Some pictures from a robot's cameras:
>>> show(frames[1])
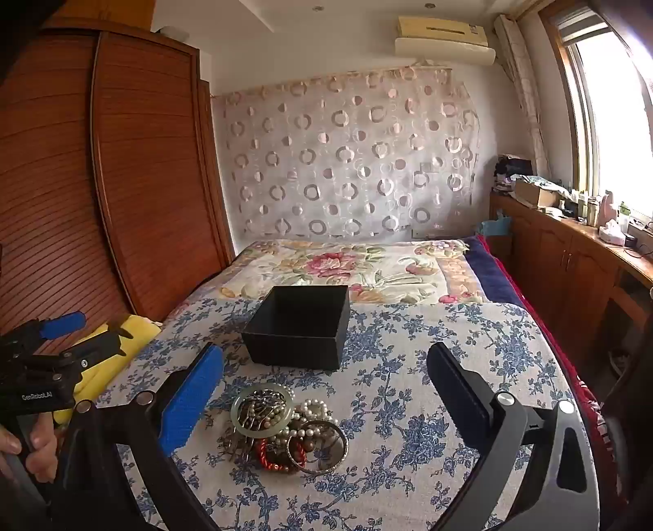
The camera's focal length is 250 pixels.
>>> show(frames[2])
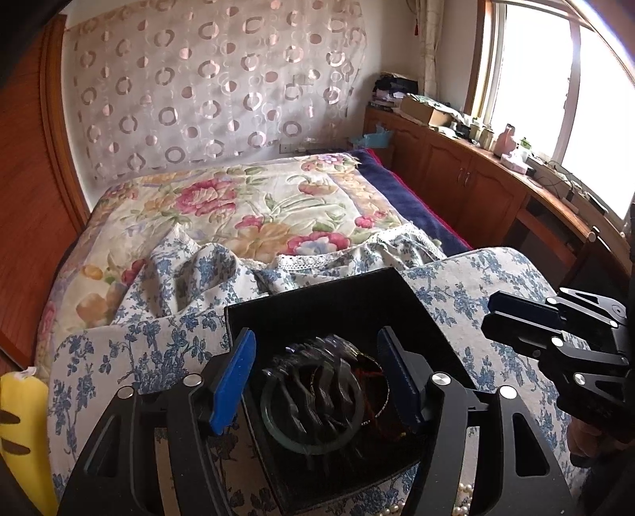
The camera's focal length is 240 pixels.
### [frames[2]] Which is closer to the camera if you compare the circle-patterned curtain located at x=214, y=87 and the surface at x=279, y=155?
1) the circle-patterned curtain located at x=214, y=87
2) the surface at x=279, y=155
1) the circle-patterned curtain located at x=214, y=87

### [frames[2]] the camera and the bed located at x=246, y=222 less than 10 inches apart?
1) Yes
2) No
2) No

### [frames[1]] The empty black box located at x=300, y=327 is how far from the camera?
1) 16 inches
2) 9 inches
1) 16 inches

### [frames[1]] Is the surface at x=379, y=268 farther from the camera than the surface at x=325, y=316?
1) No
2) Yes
2) Yes

